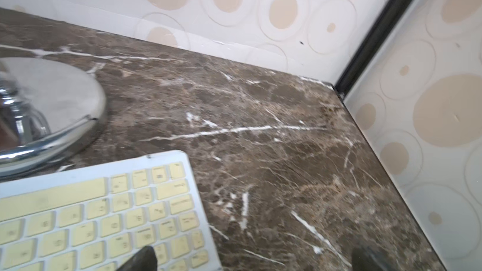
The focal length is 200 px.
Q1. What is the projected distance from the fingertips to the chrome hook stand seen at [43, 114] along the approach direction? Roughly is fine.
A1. 11 cm

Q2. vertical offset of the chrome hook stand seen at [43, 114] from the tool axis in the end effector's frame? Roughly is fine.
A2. 3 cm up

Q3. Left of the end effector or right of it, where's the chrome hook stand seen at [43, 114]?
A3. Left

